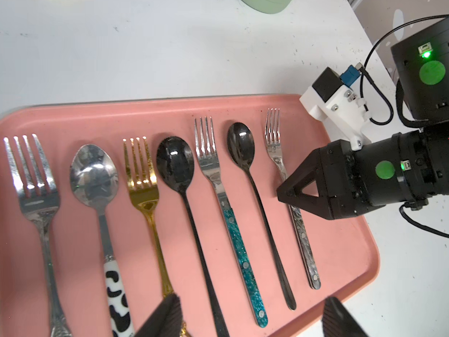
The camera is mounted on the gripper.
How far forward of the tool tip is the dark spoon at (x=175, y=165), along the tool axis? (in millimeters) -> Roughly 165 millimeters ahead of the tips.
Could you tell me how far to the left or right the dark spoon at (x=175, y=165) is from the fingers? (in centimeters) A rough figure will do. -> Roughly 8 centimeters to the left.
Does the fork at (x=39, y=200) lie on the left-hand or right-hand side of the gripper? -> Left for the fork at (x=39, y=200).
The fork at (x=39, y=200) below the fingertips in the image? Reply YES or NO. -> NO.
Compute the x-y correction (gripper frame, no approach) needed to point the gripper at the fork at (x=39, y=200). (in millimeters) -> It's 183 millimeters to the left and 29 millimeters down.
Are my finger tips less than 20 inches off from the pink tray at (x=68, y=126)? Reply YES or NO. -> YES.
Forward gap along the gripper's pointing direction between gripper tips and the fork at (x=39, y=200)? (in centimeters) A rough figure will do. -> Around 11 centimeters to go.
